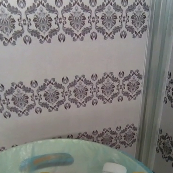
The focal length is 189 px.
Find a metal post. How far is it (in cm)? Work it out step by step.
Location: (157, 75)
Endpoints: (144, 79), (166, 81)
Size in the image = sqrt((166 - 144)^2 + (81 - 79)^2) = 22 px
Real size ≈ 4.5 cm
Depth = focal length * real size / size in the image = 189 * 4.5 / 22 = 38.7 cm
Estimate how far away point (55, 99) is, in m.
0.380
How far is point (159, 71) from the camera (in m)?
0.388
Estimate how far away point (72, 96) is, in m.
0.388
